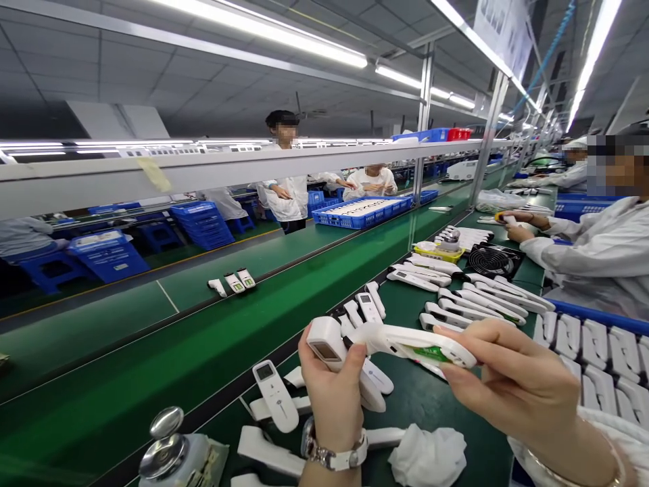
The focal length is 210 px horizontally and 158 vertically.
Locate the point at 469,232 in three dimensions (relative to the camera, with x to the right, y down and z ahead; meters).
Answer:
(0.659, -0.065, 0.952)

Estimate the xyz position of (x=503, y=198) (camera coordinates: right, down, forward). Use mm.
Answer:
(1010, -335, 1179)

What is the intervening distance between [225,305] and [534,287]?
928mm

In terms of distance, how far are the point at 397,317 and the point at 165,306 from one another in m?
0.73

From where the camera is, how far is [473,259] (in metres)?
0.66

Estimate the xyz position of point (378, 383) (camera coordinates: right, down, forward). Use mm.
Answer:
(92, 317, 356)

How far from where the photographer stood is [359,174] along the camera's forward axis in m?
1.66

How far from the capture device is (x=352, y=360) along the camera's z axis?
0.22 m

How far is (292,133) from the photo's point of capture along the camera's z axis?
1568mm

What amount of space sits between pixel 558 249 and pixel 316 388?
0.84 meters

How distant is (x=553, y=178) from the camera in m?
1.77

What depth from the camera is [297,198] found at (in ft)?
6.07

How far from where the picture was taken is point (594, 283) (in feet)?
2.11

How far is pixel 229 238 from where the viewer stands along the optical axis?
308.8 cm

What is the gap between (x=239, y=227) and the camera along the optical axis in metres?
3.42
